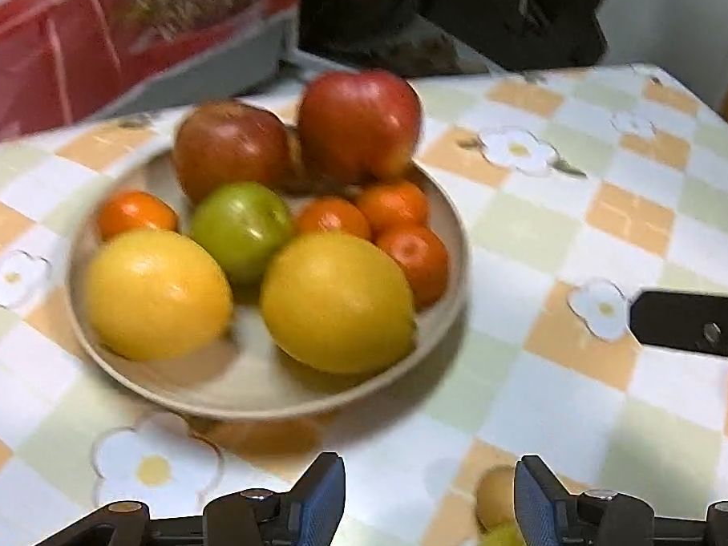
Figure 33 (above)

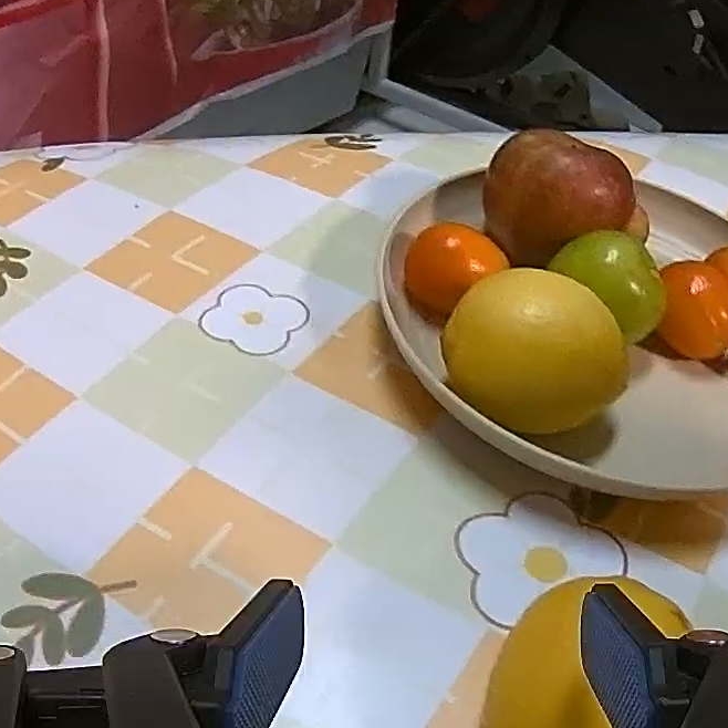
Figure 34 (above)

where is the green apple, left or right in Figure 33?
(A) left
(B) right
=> A
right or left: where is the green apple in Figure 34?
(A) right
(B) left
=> A
